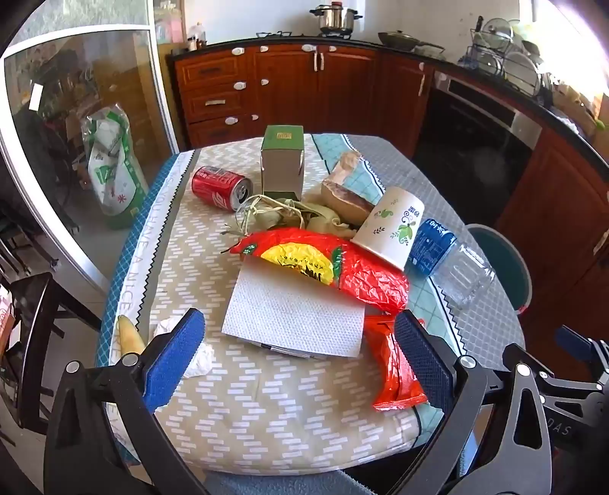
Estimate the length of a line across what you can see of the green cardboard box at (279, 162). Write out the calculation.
Actual size ~ 6.0 cm
Edge pixels: (260, 162), (303, 162)
Apparent size = 303 - 260 = 43 px
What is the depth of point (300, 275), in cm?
23.9
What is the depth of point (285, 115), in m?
1.26
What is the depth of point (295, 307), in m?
0.22
